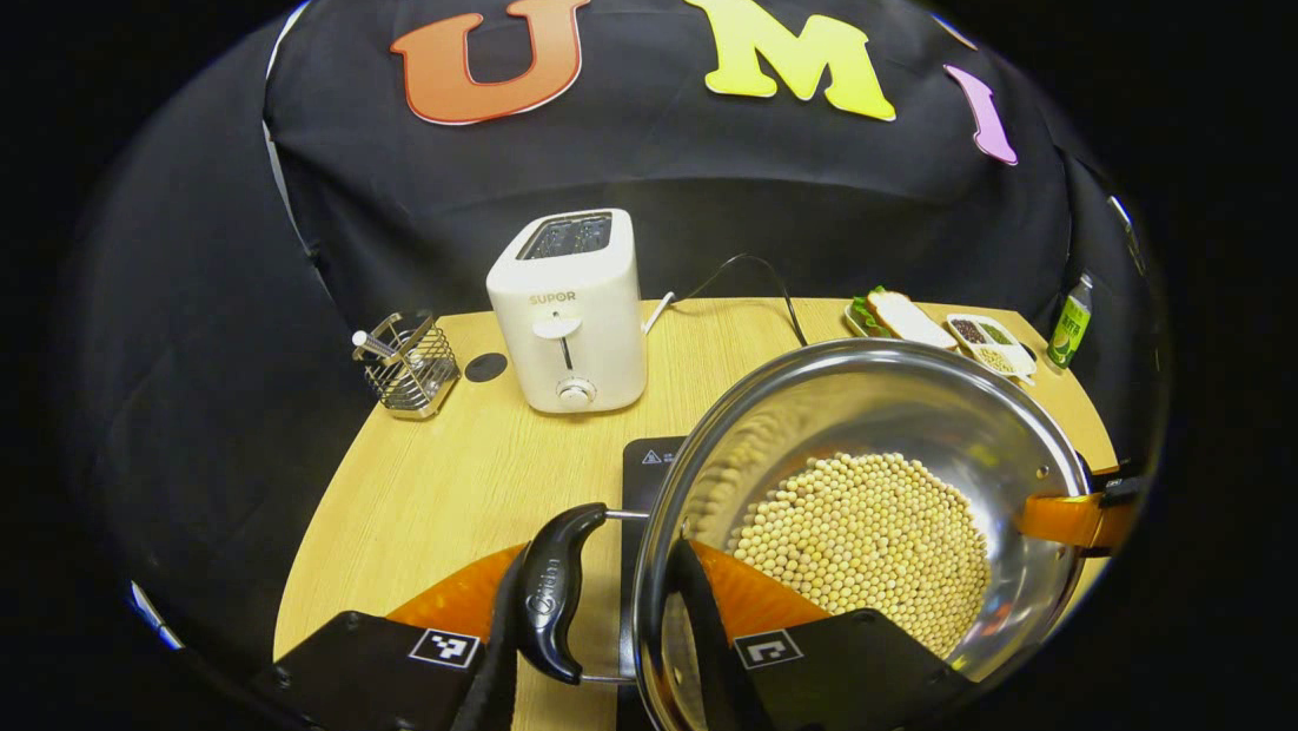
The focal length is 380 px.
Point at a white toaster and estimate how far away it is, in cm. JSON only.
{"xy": [561, 282], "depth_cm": 24.3}
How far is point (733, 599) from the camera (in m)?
0.087
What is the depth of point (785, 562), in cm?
15.3
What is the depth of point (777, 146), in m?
0.383
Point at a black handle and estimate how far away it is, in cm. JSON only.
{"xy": [551, 559], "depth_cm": 11.2}
